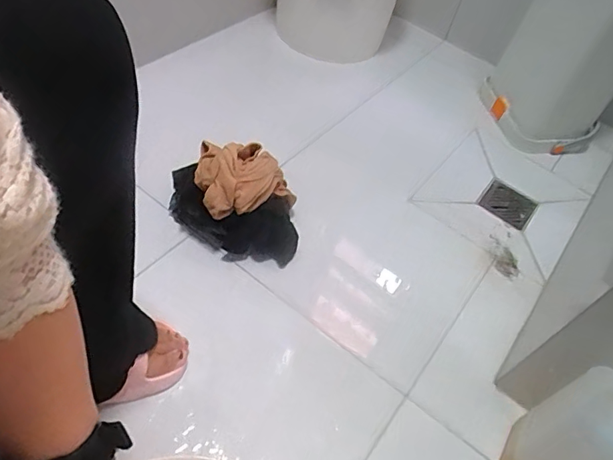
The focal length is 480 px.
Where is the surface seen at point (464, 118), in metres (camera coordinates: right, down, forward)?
(0.358, -0.253, 1.087)

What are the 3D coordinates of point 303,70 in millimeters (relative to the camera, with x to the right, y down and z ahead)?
(-8, -377, 1131)

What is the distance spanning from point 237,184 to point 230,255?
11.9cm

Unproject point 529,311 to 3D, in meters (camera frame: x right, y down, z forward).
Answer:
(0.352, 0.130, 0.758)

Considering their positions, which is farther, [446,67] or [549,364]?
[446,67]

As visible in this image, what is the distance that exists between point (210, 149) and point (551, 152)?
74.4cm

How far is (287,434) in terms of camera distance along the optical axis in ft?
1.934

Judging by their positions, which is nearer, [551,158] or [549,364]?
[549,364]

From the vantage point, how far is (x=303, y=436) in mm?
589

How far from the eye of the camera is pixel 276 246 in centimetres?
71.7

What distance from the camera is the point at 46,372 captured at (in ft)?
0.946

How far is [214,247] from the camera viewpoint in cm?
74.3

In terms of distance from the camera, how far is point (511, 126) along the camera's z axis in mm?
1051

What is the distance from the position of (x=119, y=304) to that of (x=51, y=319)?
1.198 ft

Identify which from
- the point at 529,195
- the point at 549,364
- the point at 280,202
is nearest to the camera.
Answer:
the point at 549,364

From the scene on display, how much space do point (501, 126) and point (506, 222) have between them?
0.275m

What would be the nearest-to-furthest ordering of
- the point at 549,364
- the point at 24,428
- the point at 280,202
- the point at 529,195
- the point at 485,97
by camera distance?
the point at 24,428 < the point at 549,364 < the point at 280,202 < the point at 529,195 < the point at 485,97

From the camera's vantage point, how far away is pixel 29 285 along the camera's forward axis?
27.5 centimetres

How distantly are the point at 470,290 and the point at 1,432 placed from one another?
2.263ft

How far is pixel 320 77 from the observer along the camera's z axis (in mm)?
1119

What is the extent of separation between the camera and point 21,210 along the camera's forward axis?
24.9cm

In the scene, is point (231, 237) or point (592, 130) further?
point (592, 130)

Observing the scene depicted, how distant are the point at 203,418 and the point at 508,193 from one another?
71.5cm
